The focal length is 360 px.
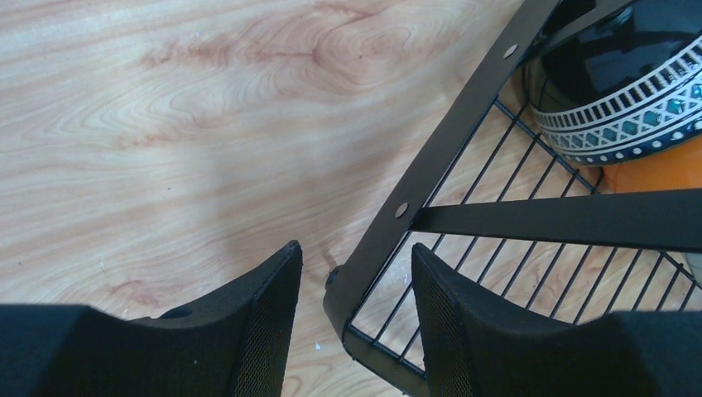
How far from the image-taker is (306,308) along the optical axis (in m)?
0.201

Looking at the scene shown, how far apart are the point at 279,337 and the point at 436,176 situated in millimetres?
91

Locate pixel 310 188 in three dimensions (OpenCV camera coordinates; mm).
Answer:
(-27, -7, 202)

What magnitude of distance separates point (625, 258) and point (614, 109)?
156mm

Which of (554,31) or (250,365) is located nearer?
(250,365)

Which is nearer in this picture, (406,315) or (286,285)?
(286,285)

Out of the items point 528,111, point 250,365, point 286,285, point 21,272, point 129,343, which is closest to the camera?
point 129,343

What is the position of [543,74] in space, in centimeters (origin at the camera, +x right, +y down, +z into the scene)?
(9.7, -6.7, 18.5)

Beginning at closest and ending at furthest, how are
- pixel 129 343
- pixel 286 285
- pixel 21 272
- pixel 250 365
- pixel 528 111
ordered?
1. pixel 129 343
2. pixel 250 365
3. pixel 286 285
4. pixel 21 272
5. pixel 528 111

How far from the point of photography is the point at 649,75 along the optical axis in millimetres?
146

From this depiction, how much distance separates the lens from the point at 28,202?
0.168 metres

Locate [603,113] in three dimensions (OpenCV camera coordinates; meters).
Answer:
(0.113, -0.040, 0.161)

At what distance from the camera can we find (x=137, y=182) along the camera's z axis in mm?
180

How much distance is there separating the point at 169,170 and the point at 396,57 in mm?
144

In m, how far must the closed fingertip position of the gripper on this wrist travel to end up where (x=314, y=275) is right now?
0.062

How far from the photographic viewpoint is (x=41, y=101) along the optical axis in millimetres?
169

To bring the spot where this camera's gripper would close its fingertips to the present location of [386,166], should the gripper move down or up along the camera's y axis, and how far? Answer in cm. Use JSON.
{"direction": "up", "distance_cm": 4.0}

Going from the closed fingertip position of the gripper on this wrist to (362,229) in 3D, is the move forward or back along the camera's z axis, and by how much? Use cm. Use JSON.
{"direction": "forward", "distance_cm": 6.0}

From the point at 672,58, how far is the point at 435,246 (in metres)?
0.139

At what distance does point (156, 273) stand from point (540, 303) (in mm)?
237

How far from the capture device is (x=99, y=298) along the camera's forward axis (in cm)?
17.5

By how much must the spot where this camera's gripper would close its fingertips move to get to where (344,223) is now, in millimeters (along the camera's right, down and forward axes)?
(-7, -6, 58)

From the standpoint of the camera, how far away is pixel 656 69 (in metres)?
0.144

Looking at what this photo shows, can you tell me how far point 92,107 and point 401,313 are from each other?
0.650ft

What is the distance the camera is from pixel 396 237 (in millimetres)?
151

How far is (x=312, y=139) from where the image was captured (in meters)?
0.203

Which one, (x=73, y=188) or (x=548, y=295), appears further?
(x=548, y=295)
